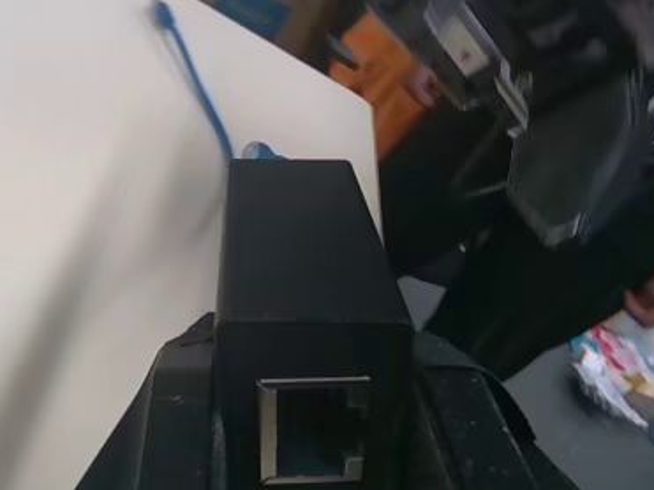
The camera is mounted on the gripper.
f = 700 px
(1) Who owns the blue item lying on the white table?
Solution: Can't tell from the photo.
(2) how far away is the box at (x=311, y=388) from the camera in this shot
Answer in centimeters. Digits only.
Solution: 7.2
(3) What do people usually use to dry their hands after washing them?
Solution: A towel.
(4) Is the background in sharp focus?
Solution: No, the background is quite blurry, as if the camera was moving.
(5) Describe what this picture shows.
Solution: A black gripper is seen up close over a white table with a thin blue item on it, with a blurry background of dark equipment, something orange and a pile of colourful wrappers or packets.
